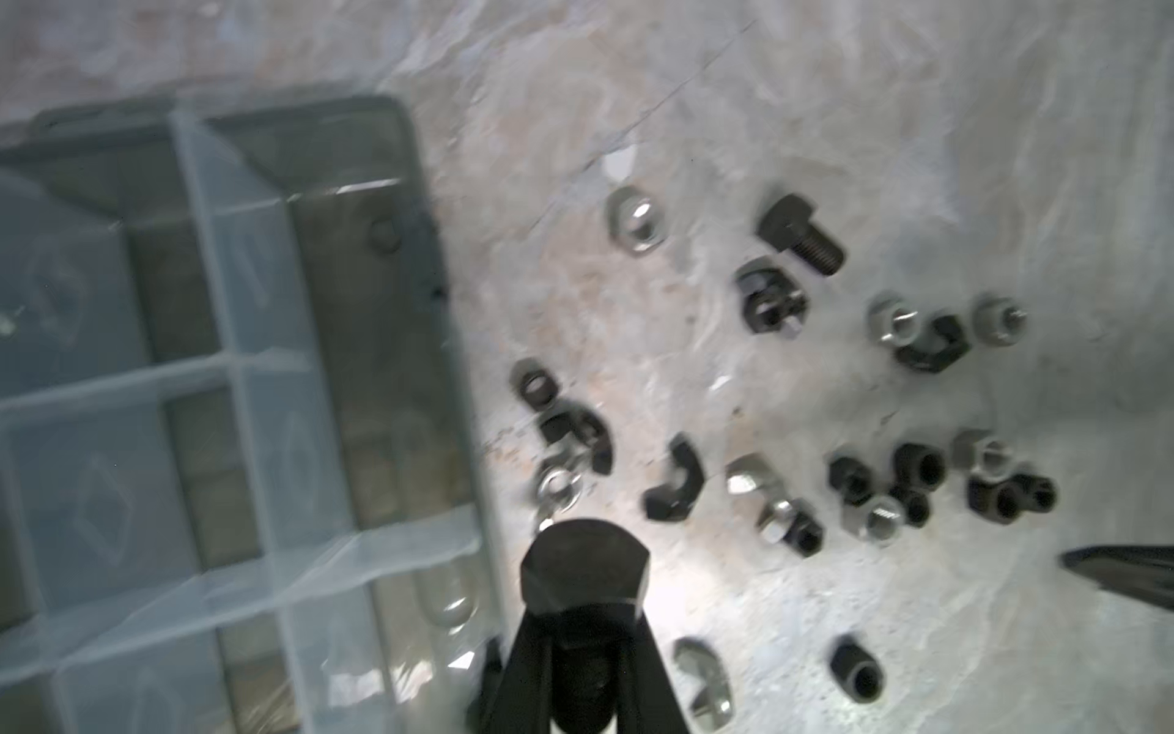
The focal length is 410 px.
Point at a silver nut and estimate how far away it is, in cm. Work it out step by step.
Location: (984, 454)
Endpoints: (971, 475), (996, 436)
Size in pixels = sqrt((996 - 971)**2 + (475 - 436)**2) = 46 px
Physical size ~ 2.4 cm
Depth = focal length * physical size / size in pixels = 410 * 2.4 / 46 = 21.4 cm
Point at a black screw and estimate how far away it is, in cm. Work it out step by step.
Location: (789, 230)
Endpoints: (770, 209), (843, 263)
Size in pixels = sqrt((843 - 770)**2 + (263 - 209)**2) = 91 px
Physical size ~ 4.4 cm
Depth = focal length * physical size / size in pixels = 410 * 4.4 / 91 = 19.8 cm
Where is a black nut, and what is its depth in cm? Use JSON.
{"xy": [858, 671], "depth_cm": 20.5}
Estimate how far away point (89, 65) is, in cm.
17.5
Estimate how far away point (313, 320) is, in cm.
18.1
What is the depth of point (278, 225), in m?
0.168
